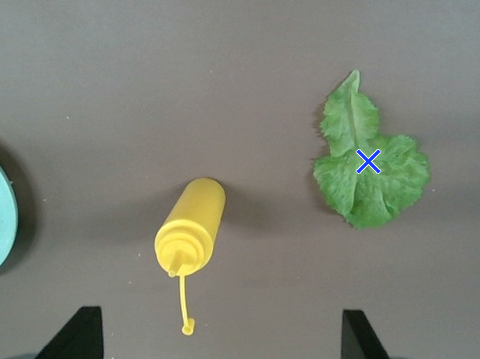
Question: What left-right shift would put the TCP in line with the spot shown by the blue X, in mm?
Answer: right: 139

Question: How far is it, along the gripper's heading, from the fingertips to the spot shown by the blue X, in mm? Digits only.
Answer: 285

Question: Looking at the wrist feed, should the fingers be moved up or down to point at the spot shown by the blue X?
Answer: up

